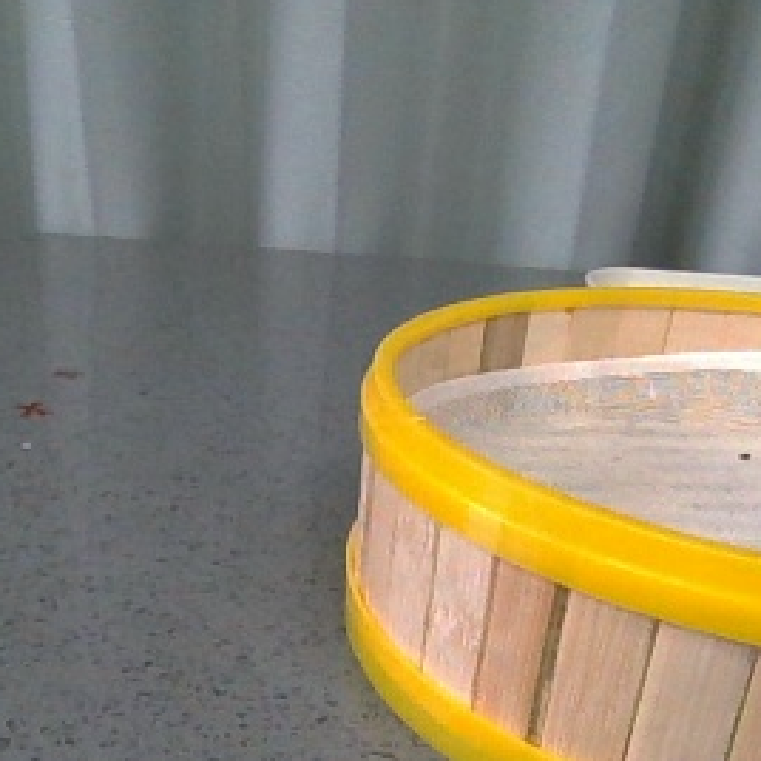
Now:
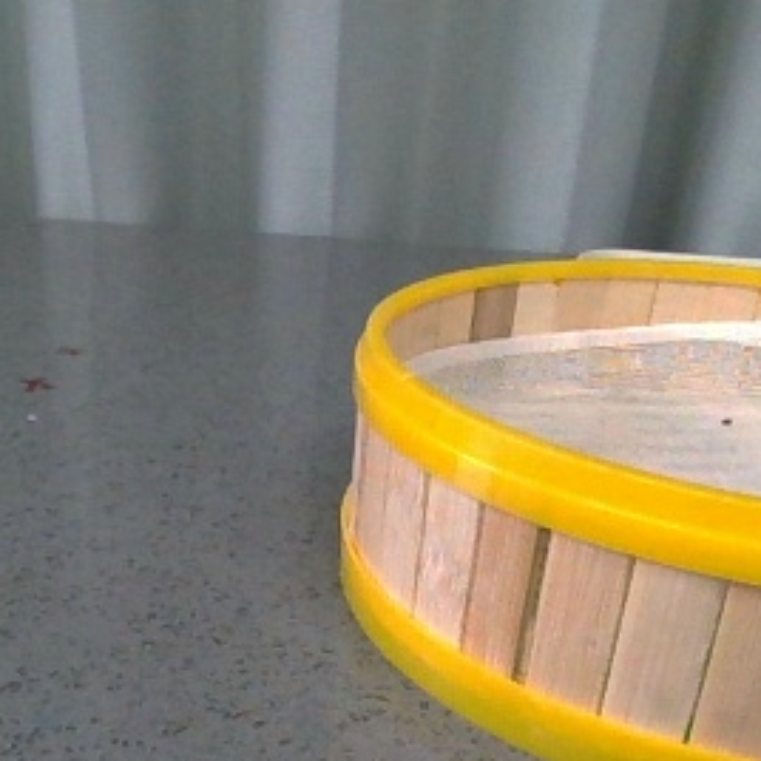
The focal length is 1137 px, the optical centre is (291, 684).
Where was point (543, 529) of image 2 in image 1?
[561, 587]
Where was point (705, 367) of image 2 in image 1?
[721, 398]
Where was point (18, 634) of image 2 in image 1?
[8, 684]
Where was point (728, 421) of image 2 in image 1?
[746, 456]
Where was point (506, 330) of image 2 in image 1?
[517, 360]
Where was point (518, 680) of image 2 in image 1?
[533, 742]
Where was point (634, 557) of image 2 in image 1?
[658, 621]
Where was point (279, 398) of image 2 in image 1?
[281, 424]
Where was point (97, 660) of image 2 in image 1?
[91, 713]
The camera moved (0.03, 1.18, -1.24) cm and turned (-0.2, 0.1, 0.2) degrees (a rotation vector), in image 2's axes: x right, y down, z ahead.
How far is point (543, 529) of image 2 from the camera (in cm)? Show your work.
Same point in image 1: (561, 587)
Lens distortion: small
Corrected for the turn = (561, 587) rotated by (0.2, -0.1, -0.2) degrees = (559, 582)
Parallax in y = 582 - 529 = 53 px
Pixels from centre = 582 - 684 = -102 px
Depth = (focal length × move down - pixels from centre × move ahead) / parallax = (1137 × 1.18 - (-102) × (-1.24)) / 53 = (1341.66 - 126.48) / 53 = 1215.18 / 53 = 22.9 cm
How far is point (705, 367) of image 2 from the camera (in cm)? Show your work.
Same point in image 1: (721, 398)
Lens distortion: small
Corrected for the turn = (721, 398) rotated by (0.2, -0.1, -0.2) degrees = (718, 392)
Parallax in y = 392 - 367 = 25 px
Pixels from centre = 392 - 684 = -292 px
Depth = (focal length × move down - pixels from centre × move ahead) / parallax = (1137 × 1.18 - (-292) × (-1.24)) / 25 = (1341.66 - 362.08) / 25 = 979.58 / 25 = 39.2 cm
